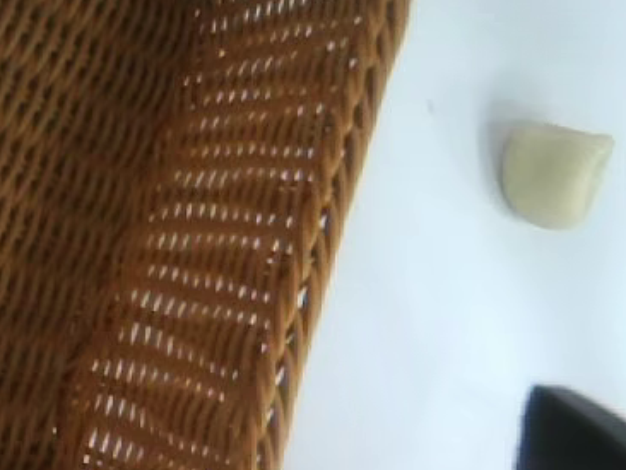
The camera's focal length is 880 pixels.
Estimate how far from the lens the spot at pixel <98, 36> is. 313 mm
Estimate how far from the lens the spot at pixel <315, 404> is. 400 mm
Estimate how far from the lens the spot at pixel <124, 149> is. 319 mm
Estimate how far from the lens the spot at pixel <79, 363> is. 302 mm
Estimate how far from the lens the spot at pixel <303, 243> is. 261 mm
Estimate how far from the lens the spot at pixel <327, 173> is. 265 mm
